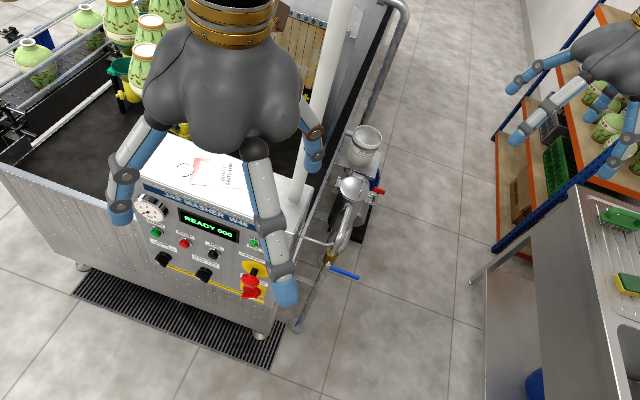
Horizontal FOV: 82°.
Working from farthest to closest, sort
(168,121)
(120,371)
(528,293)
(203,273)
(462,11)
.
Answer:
(462,11), (528,293), (120,371), (203,273), (168,121)

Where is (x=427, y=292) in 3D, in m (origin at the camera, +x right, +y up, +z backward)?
(0.618, -0.532, -2.104)

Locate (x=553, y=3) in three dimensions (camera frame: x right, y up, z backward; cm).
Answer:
(258.1, 217.2, -404.8)

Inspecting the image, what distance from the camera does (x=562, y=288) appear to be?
4.517ft

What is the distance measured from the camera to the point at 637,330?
1.153m

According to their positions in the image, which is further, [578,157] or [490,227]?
[490,227]

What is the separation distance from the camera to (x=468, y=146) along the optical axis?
2990mm

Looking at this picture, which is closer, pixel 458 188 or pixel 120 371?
pixel 120 371

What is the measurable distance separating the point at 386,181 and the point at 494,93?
1835 mm

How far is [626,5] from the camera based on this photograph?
2715 mm

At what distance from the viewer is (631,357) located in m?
1.263

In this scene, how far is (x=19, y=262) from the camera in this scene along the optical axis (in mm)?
1749

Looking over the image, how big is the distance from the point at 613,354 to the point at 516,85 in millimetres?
916

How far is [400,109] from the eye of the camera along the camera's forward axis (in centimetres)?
310.2

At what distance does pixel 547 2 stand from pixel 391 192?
353.1 cm

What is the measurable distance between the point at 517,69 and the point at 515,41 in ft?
2.202

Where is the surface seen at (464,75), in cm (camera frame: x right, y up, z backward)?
(144.4, 124.4, -366.0)

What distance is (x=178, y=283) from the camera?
4.783ft

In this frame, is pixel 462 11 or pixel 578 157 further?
pixel 462 11

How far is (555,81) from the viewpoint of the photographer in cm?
334.9

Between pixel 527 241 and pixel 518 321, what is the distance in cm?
43.4

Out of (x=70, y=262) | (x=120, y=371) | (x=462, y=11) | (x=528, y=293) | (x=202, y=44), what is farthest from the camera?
(x=462, y=11)

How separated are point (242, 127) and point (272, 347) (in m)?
1.675
